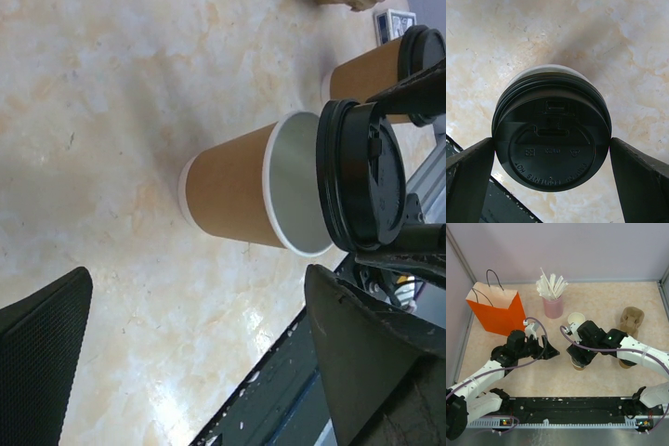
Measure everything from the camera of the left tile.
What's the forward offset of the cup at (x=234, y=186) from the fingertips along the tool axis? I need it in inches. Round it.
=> It's 3in.
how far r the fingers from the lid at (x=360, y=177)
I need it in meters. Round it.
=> Looks like 0.10m.
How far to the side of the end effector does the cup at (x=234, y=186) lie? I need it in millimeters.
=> Around 21mm to the right.
